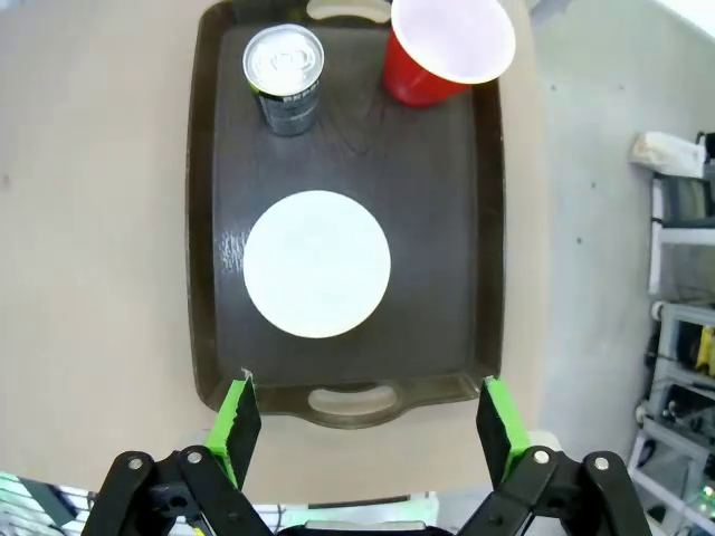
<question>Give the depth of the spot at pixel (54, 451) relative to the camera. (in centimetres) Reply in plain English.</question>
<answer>The z-distance from the camera to the spot at pixel (54, 451) is 34.0 cm.</answer>
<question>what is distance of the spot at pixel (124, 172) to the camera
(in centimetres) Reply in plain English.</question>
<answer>The estimated depth of the spot at pixel (124, 172) from the camera is 33.0 cm.</answer>
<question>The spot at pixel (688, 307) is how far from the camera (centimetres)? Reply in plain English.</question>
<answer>The distance between the lens and the spot at pixel (688, 307) is 135.3 cm.</answer>
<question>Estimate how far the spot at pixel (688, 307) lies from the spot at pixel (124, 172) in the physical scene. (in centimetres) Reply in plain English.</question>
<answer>The real-world distance between the spot at pixel (124, 172) and the spot at pixel (688, 307) is approximately 194.5 cm.</answer>
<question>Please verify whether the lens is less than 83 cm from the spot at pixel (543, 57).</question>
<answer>No.</answer>
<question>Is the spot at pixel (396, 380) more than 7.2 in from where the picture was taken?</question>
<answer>Yes.</answer>
